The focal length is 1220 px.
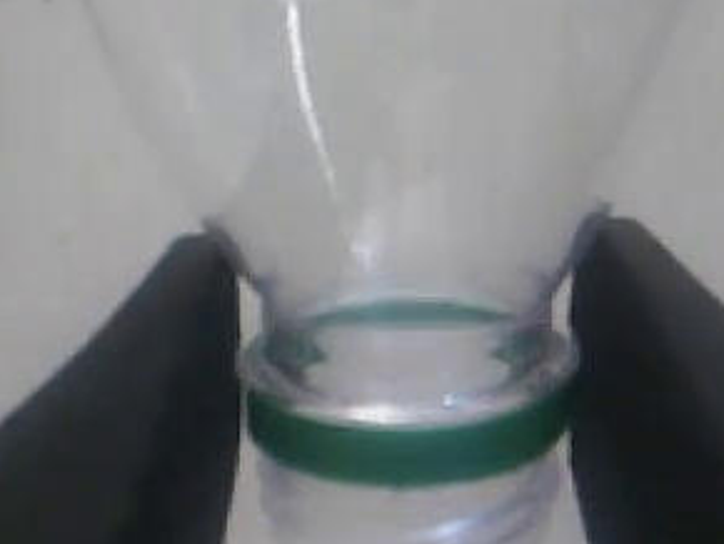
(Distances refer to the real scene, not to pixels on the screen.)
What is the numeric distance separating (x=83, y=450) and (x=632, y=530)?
0.047 metres

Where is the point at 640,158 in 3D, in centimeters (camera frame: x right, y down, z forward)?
(6.2, -2.5, 27.2)

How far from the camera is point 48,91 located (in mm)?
312

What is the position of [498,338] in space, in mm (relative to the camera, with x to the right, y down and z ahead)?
(13, 6, 117)

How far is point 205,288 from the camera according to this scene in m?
0.115

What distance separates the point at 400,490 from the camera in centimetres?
11.0

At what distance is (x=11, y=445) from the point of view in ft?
0.288

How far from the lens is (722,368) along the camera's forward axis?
94 mm

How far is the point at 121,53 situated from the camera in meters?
0.302

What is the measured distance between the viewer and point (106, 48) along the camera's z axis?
0.308 meters

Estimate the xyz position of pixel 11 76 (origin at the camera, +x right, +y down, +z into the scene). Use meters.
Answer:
(-0.090, -0.050, 0.314)

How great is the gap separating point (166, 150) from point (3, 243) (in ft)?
0.166

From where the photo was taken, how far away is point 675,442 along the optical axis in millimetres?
93

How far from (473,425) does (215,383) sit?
0.024 metres

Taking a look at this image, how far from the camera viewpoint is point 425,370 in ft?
0.372
